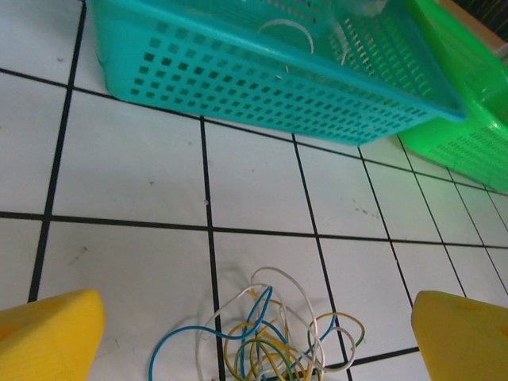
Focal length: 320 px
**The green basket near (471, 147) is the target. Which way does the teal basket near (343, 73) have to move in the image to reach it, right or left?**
right

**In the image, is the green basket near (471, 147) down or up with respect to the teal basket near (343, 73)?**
down

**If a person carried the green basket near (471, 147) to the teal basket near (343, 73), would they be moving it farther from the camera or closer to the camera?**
closer

